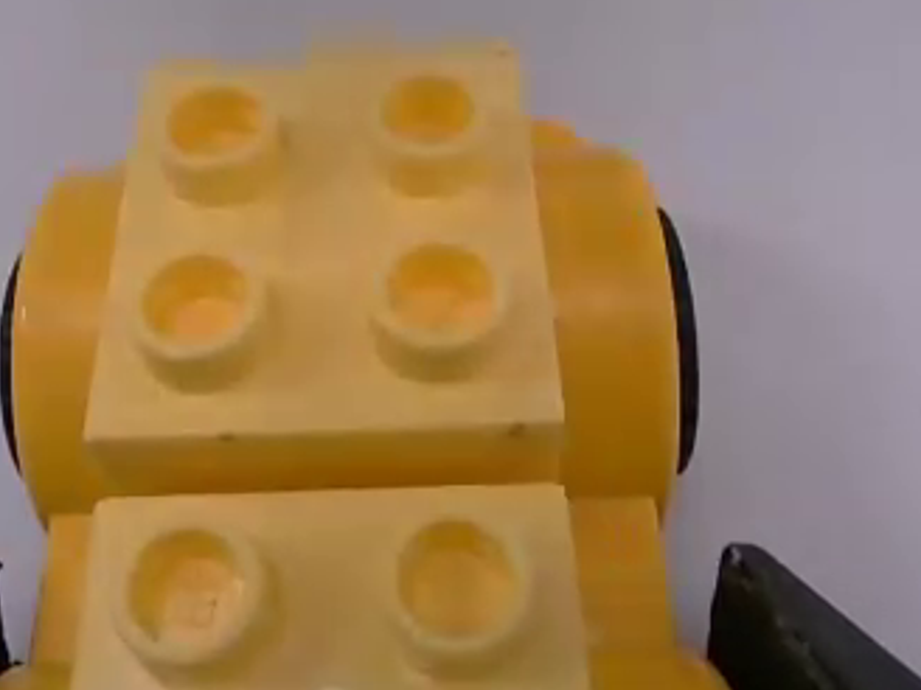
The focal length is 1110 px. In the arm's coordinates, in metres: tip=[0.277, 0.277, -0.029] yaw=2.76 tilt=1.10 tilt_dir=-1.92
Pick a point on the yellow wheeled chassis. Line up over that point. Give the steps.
Yellow wheeled chassis: at (329, 346)
Where the gripper would land: (362, 621)
Offset right in the image ≈ 0.000 m
Offset up in the image ≈ 0.009 m
Image right, in the arm's axes = (cos(yaw), sin(yaw)) = (cos(2.76), sin(2.76)) = (-0.928, 0.372)
Image up, in the arm's axes = (-sin(yaw), cos(yaw)) = (-0.372, -0.928)
Move = offset right · image right + offset up · image up = 0.000 · (-0.928, 0.372) + 0.009 · (-0.372, -0.928) = (-0.003, -0.008) m
New position = tip + move = (0.277, 0.277) + (-0.003, -0.008) = (0.274, 0.269) m
Distance to move = √((-0.003)² + (-0.008)²) = 0.009 m
Already lined up (within 0.02 m)? 0.009 < 0.02, so yes
